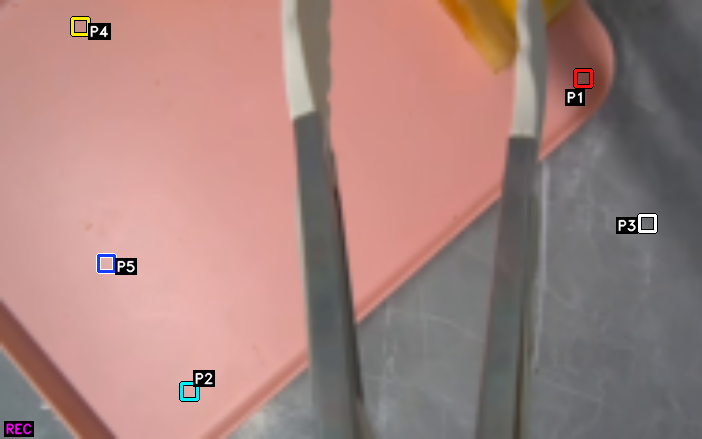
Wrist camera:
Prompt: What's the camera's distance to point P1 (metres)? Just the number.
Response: 0.260

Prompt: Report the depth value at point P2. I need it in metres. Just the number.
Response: 0.301

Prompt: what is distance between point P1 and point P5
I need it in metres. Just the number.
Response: 0.304

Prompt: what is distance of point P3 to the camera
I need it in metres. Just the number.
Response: 0.266

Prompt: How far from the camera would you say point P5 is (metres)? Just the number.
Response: 0.302

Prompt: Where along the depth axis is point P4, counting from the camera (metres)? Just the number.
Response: 0.293

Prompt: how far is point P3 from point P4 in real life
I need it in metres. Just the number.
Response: 0.357

